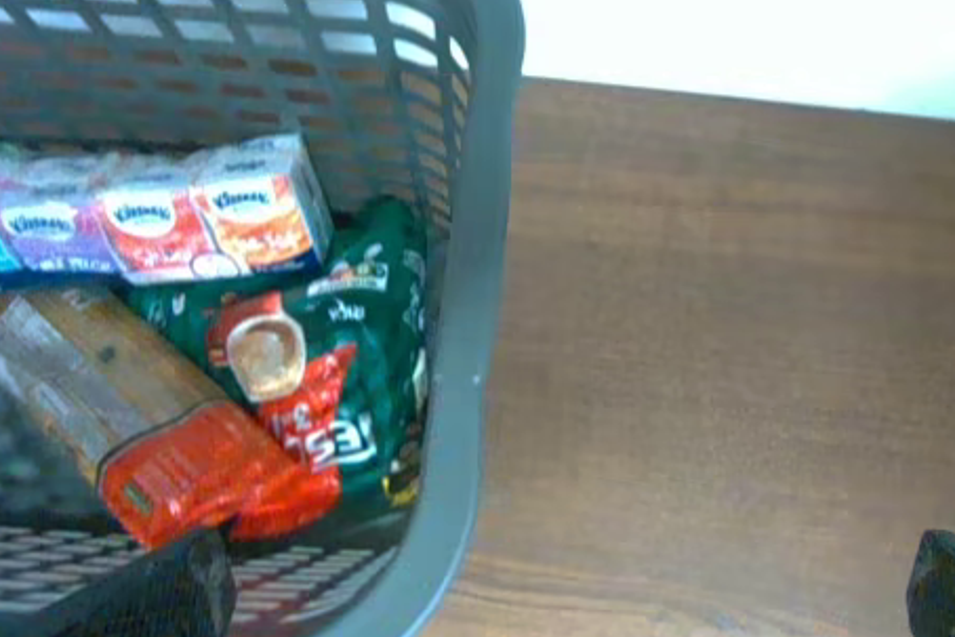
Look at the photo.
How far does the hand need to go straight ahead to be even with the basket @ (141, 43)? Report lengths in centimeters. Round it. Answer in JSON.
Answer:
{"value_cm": 31}
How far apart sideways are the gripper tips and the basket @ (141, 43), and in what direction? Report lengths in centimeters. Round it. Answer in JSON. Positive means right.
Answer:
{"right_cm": -23}
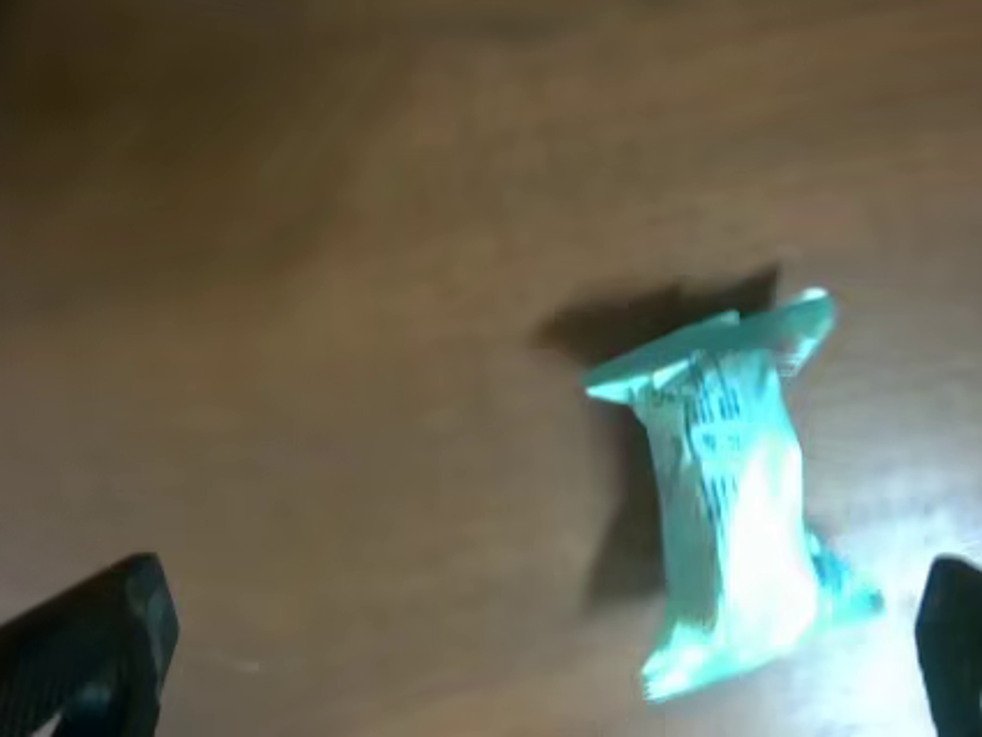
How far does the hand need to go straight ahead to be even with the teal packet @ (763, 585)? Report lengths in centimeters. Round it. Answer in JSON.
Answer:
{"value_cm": 10}
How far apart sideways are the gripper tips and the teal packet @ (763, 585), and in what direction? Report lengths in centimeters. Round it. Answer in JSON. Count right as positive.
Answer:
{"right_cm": 6}
